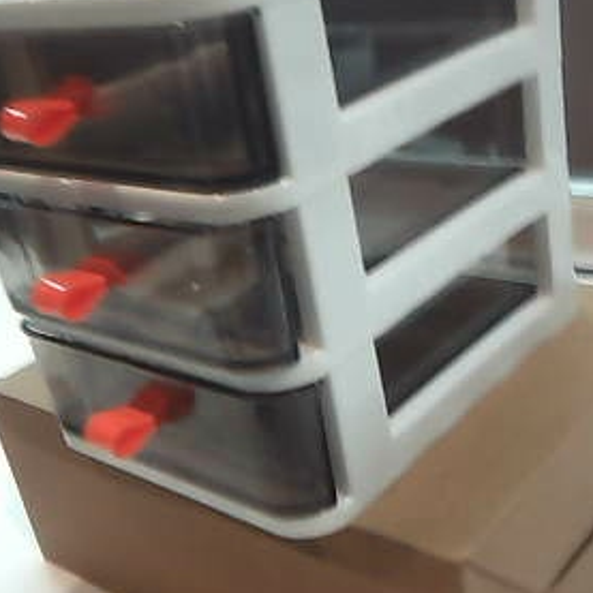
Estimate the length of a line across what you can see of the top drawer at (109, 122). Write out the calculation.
Physical size ≈ 4.0 cm
Edges: (103, 30), (114, 177)
Apparent size = √((114 - 103)² + (177 - 30)²) = 147 px
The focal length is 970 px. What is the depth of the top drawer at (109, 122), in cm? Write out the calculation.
Distance from the camera = focal length · physical size / apparent size = 970 · 4.0 / 147 = 26.4 cm
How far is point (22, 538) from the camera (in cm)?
46.5
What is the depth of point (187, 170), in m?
0.248
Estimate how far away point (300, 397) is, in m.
0.266
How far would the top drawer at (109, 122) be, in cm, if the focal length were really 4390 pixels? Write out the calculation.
Distance from the camera = focal length · physical size / apparent size = 4390 · 4.0 / 147 = 119.5 cm
